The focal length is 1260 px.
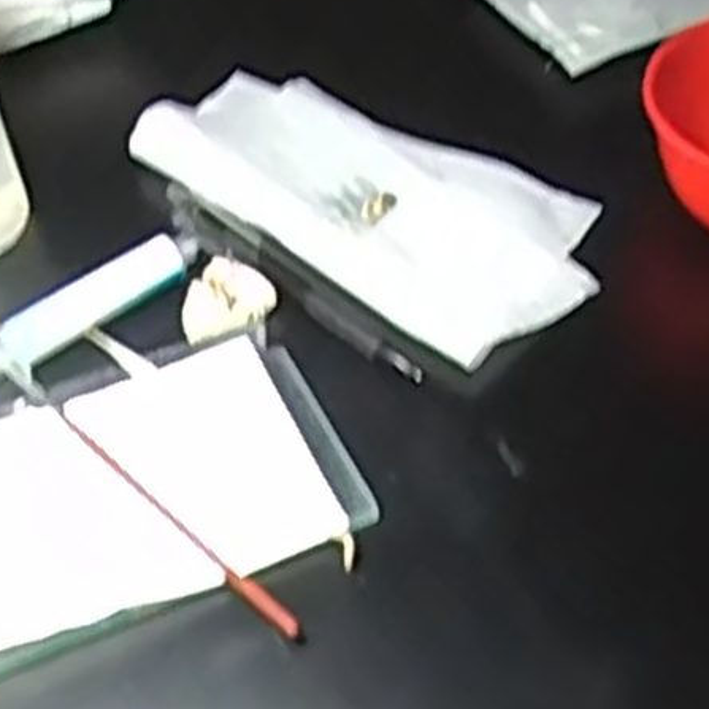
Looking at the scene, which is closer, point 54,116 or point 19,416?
point 19,416

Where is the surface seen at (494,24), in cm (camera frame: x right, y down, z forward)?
(6.8, -15.9, 61.4)

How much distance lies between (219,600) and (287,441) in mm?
63

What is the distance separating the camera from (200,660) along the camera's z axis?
0.380 m

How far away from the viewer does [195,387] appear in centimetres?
44.7

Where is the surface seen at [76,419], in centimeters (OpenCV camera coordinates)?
(-9.6, 2.3, 44.0)

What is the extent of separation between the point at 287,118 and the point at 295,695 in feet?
0.941

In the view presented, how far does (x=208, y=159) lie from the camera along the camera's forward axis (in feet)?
1.731

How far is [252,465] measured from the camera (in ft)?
1.385

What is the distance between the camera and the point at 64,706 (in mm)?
370

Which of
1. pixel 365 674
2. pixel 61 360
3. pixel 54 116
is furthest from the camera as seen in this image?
pixel 54 116

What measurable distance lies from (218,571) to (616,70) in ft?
1.010

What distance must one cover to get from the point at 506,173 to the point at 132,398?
18.4cm

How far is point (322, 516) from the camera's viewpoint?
40.5 cm

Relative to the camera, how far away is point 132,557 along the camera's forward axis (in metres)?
0.402

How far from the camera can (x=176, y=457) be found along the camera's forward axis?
0.426 m

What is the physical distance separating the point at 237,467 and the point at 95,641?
75mm

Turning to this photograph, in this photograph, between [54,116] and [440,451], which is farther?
[54,116]

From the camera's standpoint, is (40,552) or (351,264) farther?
(351,264)

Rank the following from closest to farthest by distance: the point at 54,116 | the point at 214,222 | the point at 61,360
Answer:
the point at 61,360 < the point at 214,222 < the point at 54,116

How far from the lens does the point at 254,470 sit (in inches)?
16.57

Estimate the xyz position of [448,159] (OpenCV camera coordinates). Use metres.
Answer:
(0.040, -0.082, 0.537)

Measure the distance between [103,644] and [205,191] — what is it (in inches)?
8.41
